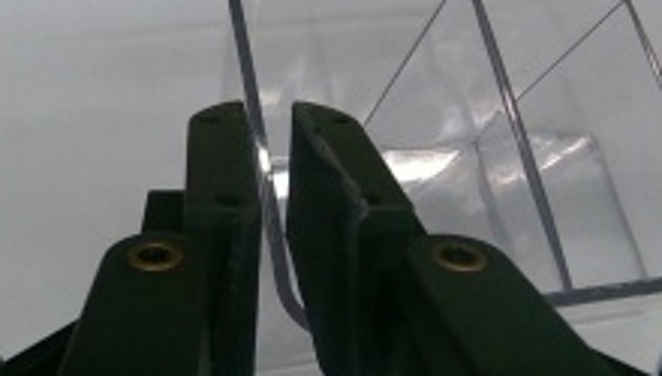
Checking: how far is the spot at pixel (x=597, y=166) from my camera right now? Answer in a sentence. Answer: The z-distance from the camera to the spot at pixel (x=597, y=166) is 8.9 inches.
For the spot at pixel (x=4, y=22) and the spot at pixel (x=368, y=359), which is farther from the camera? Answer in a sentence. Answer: Between the spot at pixel (x=368, y=359) and the spot at pixel (x=4, y=22), the one that lies farther from the camera is the spot at pixel (x=4, y=22).
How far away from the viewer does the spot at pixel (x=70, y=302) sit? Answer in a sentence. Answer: The z-distance from the camera to the spot at pixel (x=70, y=302) is 7.0 inches.
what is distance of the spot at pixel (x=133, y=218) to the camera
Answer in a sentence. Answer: The scene depth at the spot at pixel (x=133, y=218) is 7.4 inches.
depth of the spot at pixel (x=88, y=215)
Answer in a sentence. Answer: The spot at pixel (x=88, y=215) has a depth from the camera of 7.3 inches.
